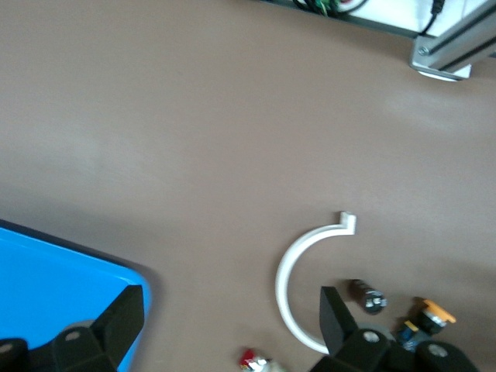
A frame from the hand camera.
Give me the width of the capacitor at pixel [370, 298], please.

2.5 cm.

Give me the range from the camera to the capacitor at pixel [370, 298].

34.5 cm.

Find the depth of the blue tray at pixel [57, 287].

37.5 cm.

